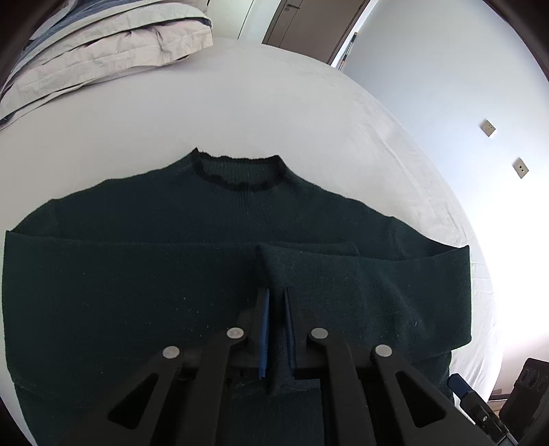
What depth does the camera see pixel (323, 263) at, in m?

0.153m

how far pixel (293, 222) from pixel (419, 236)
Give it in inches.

7.7in

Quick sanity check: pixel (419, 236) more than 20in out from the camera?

nope

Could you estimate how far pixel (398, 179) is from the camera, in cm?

33.9cm

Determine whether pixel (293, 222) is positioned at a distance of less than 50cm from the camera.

yep

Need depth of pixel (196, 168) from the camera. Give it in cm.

18.4cm

